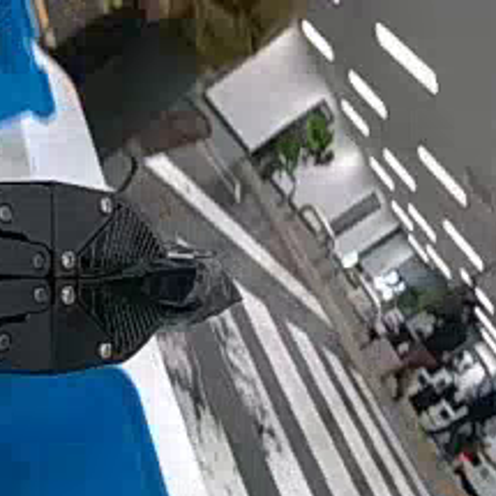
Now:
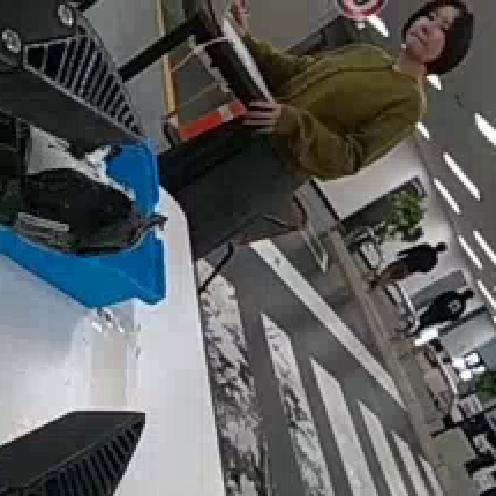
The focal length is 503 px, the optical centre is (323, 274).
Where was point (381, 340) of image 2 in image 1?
[303, 265]
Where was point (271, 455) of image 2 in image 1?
[202, 369]
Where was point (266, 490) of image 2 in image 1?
[201, 397]
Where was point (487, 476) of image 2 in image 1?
[413, 380]
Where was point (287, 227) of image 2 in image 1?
[189, 136]
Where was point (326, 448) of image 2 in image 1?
[258, 361]
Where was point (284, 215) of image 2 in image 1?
[186, 124]
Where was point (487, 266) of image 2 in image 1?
[399, 185]
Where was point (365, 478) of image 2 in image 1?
[299, 387]
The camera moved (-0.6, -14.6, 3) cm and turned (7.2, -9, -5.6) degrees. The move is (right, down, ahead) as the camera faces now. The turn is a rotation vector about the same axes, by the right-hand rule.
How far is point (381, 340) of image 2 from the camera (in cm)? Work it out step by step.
Match in image 1: (303, 265)
Lens distortion: small
Corrected for the turn = (303, 265) rotated by (-7.2, 9, 5.6) degrees = (380, 331)
Parallax in y = 331 - 340 = -9 px, too small to triangulate
Depth by eye ≈ 699.7 cm
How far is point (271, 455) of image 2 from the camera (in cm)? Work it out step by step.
Match in image 1: (202, 369)
Lens distortion: small
Corrected for the turn = (202, 369) rotated by (-7.2, 9, 5.6) degrees = (269, 424)
Parallax in y = 424 - 455 = -31 px
Pixels from centre = 424 - 274 = 150 px
Depth = (focal length × move down - pixels from centre × move ahead) / parallax = (503 × (-14.6) - 150 × 3) / (-31) = (-7343.8 - 450) / (-31) = -7793.8 / (-31) = 251.4 cm
